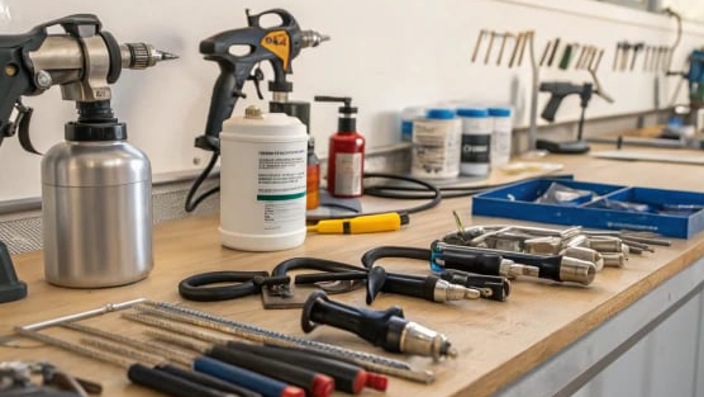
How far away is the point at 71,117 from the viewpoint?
97 centimetres

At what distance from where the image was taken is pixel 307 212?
3.70 ft

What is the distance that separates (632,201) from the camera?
1272 mm

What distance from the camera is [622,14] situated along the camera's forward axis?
102 inches

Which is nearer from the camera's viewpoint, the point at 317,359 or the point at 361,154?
the point at 317,359

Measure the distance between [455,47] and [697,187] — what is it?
611 millimetres

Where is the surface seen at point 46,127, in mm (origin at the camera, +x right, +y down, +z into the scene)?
(-387, -90, 947)

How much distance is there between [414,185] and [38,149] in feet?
2.37

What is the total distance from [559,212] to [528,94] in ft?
3.58

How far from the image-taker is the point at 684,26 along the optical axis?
3.16 meters

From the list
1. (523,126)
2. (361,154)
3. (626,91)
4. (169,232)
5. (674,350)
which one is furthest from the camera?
(626,91)

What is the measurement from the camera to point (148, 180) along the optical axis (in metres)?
0.76

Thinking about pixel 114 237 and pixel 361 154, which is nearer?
pixel 114 237

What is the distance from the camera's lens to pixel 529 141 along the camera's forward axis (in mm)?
2079

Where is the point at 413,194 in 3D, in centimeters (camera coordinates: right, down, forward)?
(11, -1, 135)

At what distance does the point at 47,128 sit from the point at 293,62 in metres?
0.46

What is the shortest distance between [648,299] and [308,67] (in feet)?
2.29

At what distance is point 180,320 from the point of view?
0.66 meters

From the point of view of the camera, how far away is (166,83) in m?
1.09

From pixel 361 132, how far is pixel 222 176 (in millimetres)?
609

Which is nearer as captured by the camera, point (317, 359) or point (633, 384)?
point (317, 359)

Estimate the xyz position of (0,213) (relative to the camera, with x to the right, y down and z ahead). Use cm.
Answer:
(-42, 2, 90)

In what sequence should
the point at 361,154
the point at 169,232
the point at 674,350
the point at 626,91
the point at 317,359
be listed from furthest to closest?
the point at 626,91 → the point at 674,350 → the point at 361,154 → the point at 169,232 → the point at 317,359
